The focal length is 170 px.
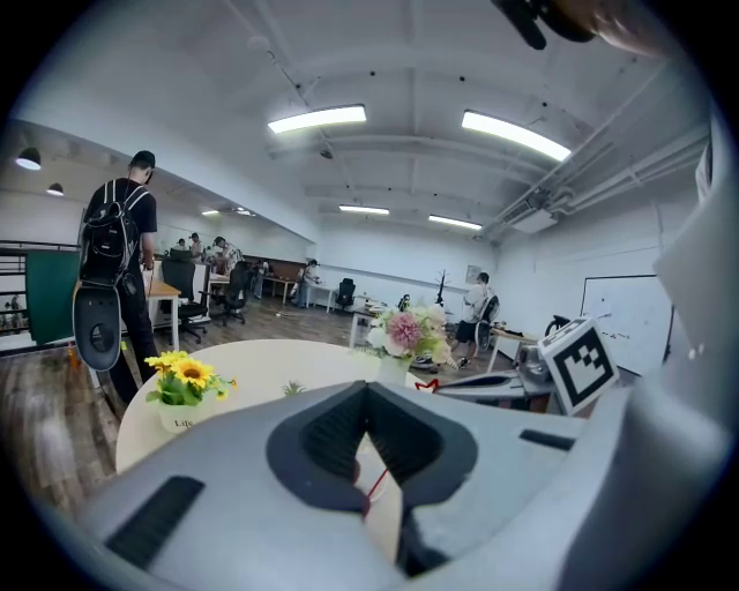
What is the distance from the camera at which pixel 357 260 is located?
490.3cm

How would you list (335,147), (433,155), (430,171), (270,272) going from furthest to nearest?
1. (270,272)
2. (430,171)
3. (335,147)
4. (433,155)

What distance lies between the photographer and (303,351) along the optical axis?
79.1 centimetres

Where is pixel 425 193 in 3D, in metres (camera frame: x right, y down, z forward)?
(1.302, -2.334, 3.535)

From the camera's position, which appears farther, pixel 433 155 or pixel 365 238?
pixel 365 238

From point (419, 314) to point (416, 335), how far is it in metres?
0.045

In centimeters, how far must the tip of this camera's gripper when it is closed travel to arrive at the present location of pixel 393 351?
21.5

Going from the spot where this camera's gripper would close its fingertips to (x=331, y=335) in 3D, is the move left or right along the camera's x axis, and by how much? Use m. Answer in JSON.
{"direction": "left", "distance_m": 0.691}

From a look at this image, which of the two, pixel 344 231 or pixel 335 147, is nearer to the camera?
pixel 335 147

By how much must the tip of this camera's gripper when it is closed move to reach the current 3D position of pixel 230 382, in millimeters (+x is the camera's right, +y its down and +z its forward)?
(-308, 137, 186)

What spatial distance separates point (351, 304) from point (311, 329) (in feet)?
5.882

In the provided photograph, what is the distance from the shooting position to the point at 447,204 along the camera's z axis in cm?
362.0

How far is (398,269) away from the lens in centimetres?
475.4

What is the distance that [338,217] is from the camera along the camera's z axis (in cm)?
492.8

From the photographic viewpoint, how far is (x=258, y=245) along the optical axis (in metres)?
4.388

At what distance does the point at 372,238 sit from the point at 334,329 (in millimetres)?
2795

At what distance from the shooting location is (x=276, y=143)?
7.745 feet

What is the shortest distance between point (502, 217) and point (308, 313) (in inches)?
197.10

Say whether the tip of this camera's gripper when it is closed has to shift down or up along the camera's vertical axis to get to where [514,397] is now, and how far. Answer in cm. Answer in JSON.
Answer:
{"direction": "down", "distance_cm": 4.1}

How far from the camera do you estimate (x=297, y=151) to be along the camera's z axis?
253.1cm

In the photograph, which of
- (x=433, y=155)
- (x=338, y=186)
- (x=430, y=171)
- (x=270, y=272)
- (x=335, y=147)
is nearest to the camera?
(x=433, y=155)

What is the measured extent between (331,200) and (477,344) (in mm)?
4663

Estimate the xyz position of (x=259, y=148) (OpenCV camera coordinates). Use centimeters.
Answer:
(-196.6, -265.5, 226.1)

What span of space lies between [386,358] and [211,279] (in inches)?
126.86

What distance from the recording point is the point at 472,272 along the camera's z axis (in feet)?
14.678

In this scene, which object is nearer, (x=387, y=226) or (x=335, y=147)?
(x=335, y=147)

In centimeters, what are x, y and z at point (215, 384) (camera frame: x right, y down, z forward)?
(-36.0, 21.2, 30.3)
